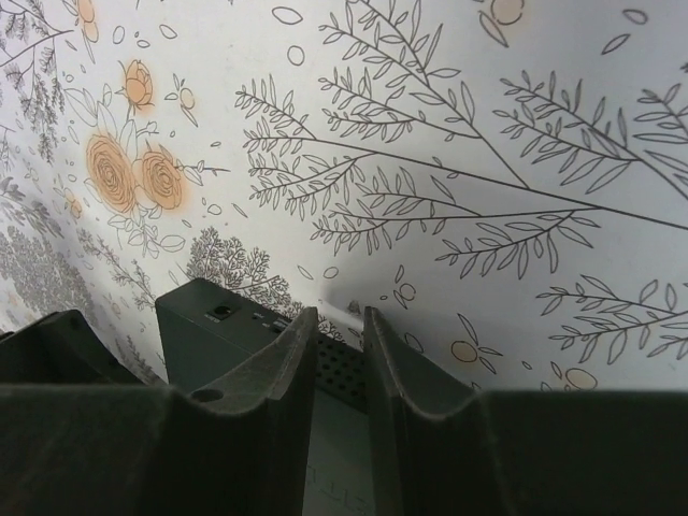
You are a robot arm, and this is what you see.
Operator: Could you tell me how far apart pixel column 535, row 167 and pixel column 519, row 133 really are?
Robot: Approximately 9 mm.
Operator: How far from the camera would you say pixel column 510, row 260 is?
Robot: Close to 117 mm.
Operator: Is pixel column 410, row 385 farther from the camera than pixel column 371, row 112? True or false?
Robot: False
